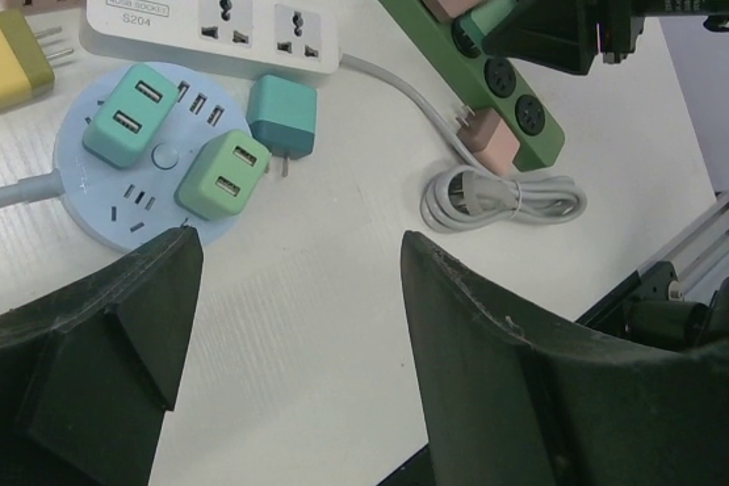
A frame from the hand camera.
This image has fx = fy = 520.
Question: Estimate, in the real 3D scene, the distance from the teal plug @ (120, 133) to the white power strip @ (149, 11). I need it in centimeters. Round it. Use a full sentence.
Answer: The distance separating the teal plug @ (120, 133) and the white power strip @ (149, 11) is roughly 9 centimeters.

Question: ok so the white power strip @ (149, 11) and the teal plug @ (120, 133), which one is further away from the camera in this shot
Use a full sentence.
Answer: Seen from the camera, of the white power strip @ (149, 11) and the teal plug @ (120, 133) the further one is the white power strip.

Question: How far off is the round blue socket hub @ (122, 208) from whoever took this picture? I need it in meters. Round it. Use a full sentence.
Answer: From where the picture was taken, the round blue socket hub @ (122, 208) is about 0.27 meters away.

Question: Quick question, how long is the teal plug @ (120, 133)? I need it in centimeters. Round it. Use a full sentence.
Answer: The longest measurement of the teal plug @ (120, 133) is around 5 centimeters.

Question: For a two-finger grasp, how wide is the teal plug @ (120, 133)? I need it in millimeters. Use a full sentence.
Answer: The true width of the teal plug @ (120, 133) is 25 millimeters.

